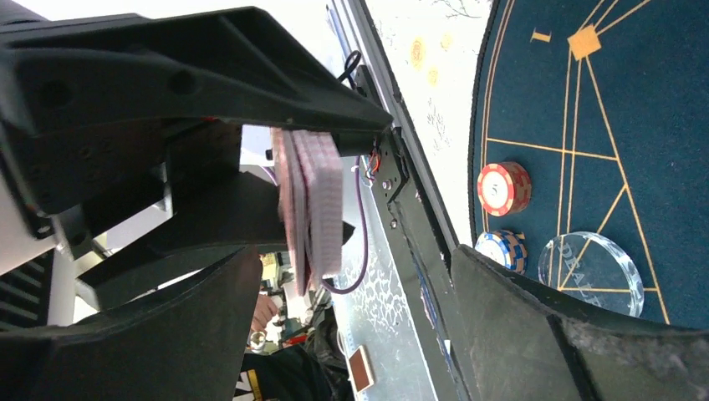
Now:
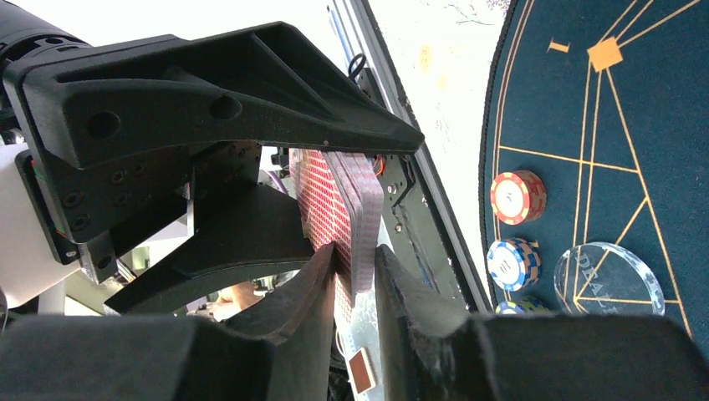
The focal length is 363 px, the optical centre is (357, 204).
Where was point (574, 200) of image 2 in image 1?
[558, 190]
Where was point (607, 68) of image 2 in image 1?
[586, 57]
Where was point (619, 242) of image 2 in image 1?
[600, 231]
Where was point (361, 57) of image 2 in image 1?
[357, 54]
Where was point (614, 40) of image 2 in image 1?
[592, 28]
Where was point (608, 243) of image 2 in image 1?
[589, 232]
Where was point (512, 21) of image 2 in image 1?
[497, 13]
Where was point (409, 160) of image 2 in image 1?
[403, 156]
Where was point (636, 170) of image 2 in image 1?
[615, 157]
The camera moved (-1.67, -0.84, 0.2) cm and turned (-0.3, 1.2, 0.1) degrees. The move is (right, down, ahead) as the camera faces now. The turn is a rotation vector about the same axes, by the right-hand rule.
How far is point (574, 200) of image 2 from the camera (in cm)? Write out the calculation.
Match in image 1: (558, 190)
Lens distortion: small
Corrected for the turn = (558, 190) rotated by (0.3, -1.2, -0.1) degrees = (548, 188)
Parallax in x = 548 - 574 = -26 px
Pixels from centre = 548 - 357 = 191 px
Depth = (focal length × move right - pixels from centre × move ahead) / parallax = (363 × (-1.67) - 191 × 0.2) / (-26) = (-606.21 - 38.2) / (-26) = -644.41 / (-26) = 24.8 cm
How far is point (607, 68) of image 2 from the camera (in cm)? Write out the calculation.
Match in image 1: (586, 57)
Lens distortion: small
Corrected for the turn = (586, 57) rotated by (0.3, -1.2, -0.1) degrees = (576, 56)
Parallax in x = 576 - 607 = -31 px
Pixels from centre = 576 - 357 = 219 px
Depth = (focal length × move right - pixels from centre × move ahead) / parallax = (363 × (-1.67) - 219 × 0.2) / (-31) = (-606.21 - 43.8) / (-31) = -650.01 / (-31) = 21.0 cm
